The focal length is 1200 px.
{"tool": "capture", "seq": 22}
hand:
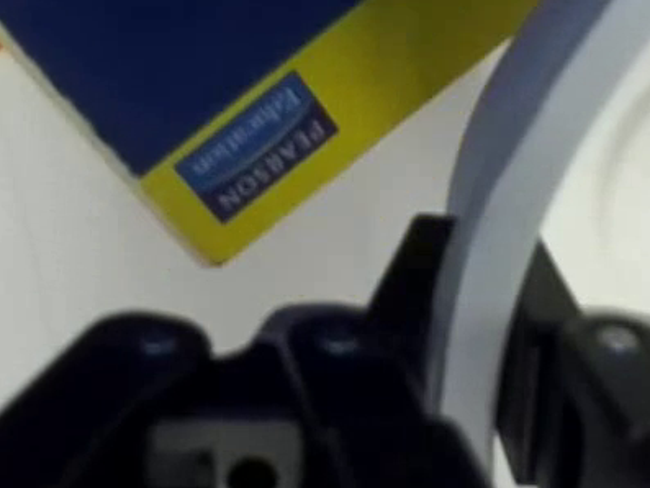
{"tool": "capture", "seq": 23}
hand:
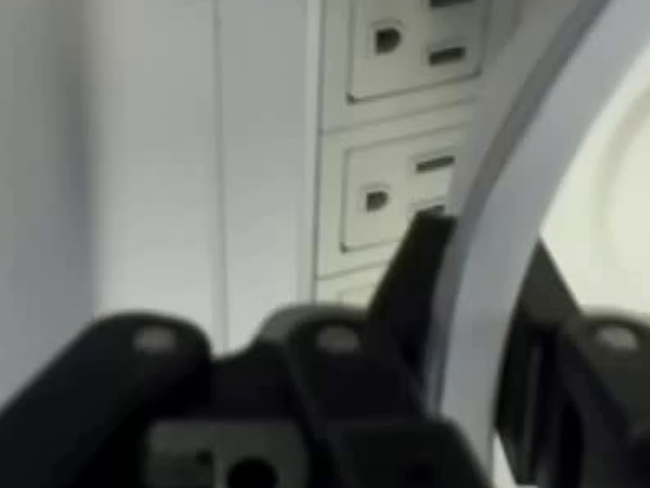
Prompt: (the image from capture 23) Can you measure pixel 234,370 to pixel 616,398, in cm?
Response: 3.8 centimeters

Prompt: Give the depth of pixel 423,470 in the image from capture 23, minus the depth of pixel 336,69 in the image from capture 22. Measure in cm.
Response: -10.3 centimeters

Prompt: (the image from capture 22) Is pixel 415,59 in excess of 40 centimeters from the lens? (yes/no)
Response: no

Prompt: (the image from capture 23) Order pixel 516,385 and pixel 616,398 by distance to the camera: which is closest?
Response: pixel 616,398

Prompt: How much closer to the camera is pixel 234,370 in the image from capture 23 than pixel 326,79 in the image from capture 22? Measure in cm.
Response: 8.2 centimeters

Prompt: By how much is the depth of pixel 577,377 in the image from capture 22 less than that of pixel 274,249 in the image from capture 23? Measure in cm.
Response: 10.4 centimeters

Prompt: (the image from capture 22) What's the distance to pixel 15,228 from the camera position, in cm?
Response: 26.1 centimeters

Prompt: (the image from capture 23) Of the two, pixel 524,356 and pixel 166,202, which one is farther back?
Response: pixel 166,202

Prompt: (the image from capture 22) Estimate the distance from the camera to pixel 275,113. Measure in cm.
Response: 20.4 centimeters

